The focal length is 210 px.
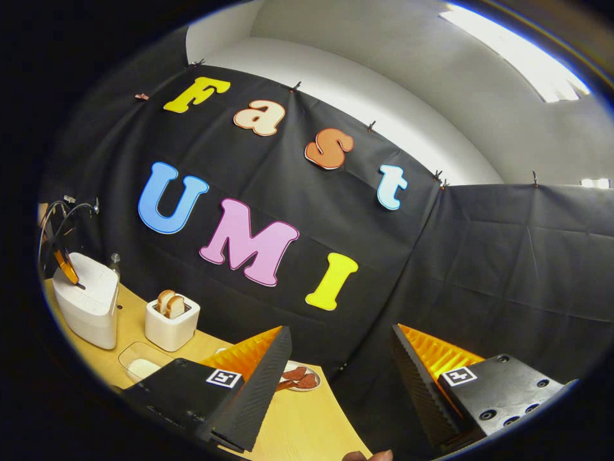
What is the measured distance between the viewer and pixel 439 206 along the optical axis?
103.2 centimetres

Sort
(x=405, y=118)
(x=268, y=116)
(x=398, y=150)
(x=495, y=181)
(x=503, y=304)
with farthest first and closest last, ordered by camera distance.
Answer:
(x=495, y=181) → (x=405, y=118) → (x=398, y=150) → (x=268, y=116) → (x=503, y=304)

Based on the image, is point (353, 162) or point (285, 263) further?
point (353, 162)

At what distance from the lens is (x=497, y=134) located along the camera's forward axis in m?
1.123

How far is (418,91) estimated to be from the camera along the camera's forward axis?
1.368 meters

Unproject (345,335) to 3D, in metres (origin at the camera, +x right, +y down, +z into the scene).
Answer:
(0.178, 0.613, 0.911)

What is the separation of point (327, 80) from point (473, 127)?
61.70 inches

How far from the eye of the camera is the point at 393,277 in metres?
0.991

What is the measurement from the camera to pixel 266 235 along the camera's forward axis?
84.0 cm

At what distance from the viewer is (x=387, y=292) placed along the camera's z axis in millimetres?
979

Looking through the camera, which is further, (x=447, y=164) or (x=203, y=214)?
(x=447, y=164)

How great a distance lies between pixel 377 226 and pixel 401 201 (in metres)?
0.235

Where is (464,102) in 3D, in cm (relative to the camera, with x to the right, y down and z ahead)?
(140.6, -143.5, 111.5)

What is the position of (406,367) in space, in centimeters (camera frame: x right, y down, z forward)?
(5.3, 9.0, 8.2)

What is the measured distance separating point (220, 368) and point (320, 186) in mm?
907

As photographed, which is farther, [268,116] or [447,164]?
[447,164]

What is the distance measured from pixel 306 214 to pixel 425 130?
1.381 metres

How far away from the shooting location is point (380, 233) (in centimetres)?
98.8

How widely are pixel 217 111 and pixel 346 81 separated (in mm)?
1010

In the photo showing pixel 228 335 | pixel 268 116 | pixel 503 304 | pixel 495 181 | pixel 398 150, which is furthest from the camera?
pixel 495 181

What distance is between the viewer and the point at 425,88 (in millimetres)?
1287

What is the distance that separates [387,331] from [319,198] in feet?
2.698

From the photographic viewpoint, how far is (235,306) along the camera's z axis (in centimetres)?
79.5
